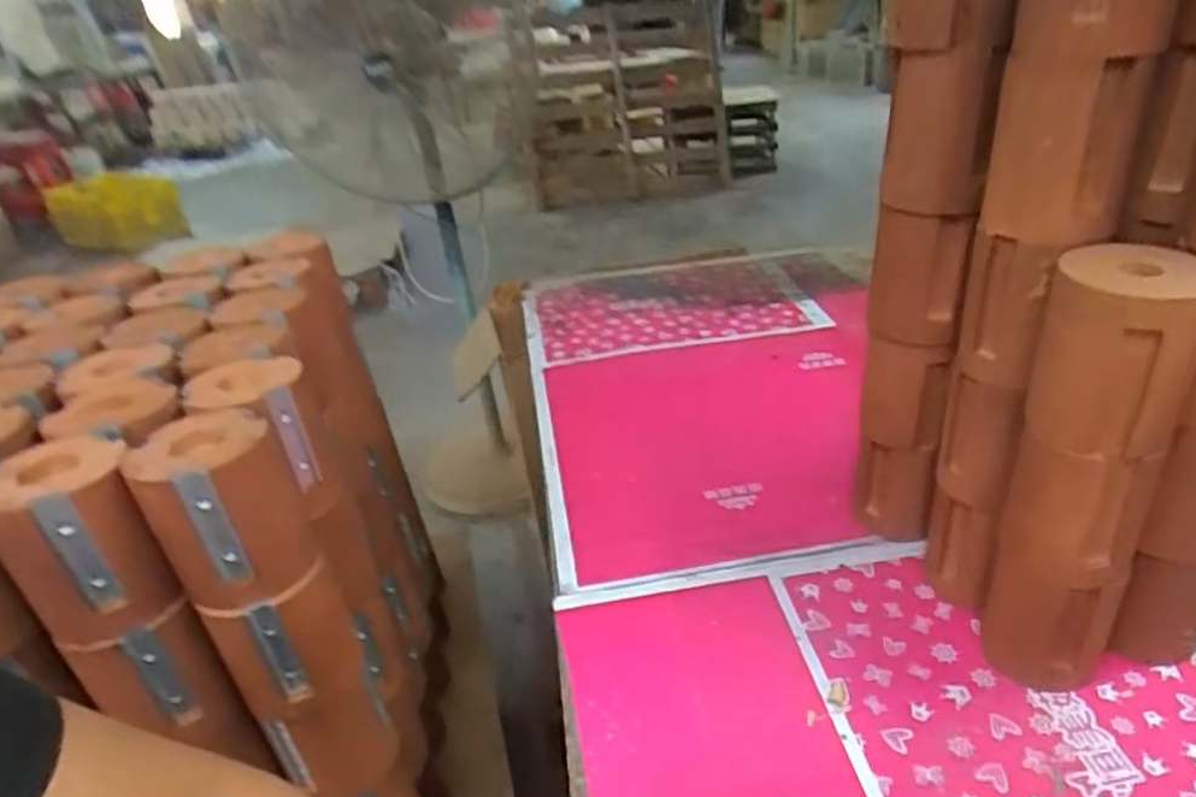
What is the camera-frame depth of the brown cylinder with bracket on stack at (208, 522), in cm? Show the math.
Edges: (182, 418), (272, 599)
True size across the line of sight ~ 12.7 cm
Apparent size = sqrt((272 - 182)**2 + (599 - 418)**2) = 202 px
Focal length ~ 760 px
Distance from the camera = focal length * true size / apparent size = 760 * 12.7 / 202 = 47.8 cm
